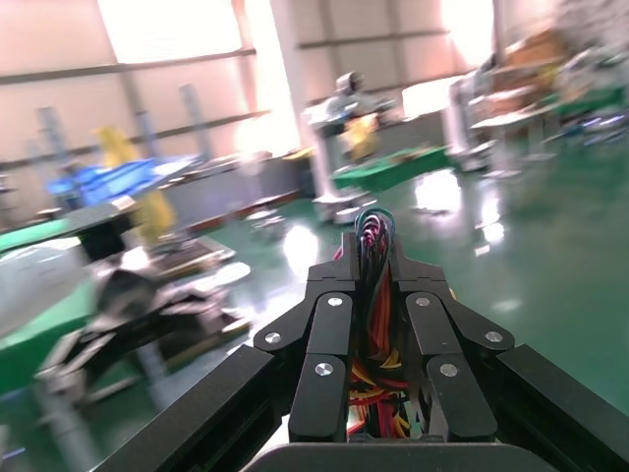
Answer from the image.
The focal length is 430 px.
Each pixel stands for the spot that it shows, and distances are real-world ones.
The spot at x=132, y=398 and the spot at x=94, y=98 sit about 9.6 feet from each other.
The spot at x=132, y=398 sits 8.3 feet from the camera.
A string stretched from the spot at x=464, y=158 to the spot at x=614, y=352 would measure 11.5 feet.
Of the spot at x=528, y=213 and the spot at x=94, y=98, the more distant from the viewpoint is the spot at x=94, y=98.
Along the camera's viewing axis, the spot at x=614, y=352 is 5.5 feet out.
The camera sees the spot at x=276, y=293 at a depth of 10.0 feet.
The Euclidean distance from the spot at x=40, y=338 to the spot at x=528, y=213 measures 10.4 feet.
